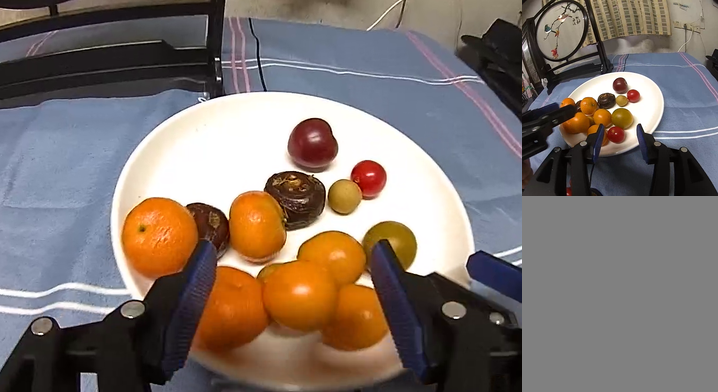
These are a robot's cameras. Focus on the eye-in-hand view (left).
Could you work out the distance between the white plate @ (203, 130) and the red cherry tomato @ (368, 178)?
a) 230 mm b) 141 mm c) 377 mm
b

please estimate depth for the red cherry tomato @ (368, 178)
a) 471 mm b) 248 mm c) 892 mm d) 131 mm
b

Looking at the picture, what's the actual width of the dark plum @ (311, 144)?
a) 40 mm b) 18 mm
a

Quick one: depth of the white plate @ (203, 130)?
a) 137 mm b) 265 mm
b

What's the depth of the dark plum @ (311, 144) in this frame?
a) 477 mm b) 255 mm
b

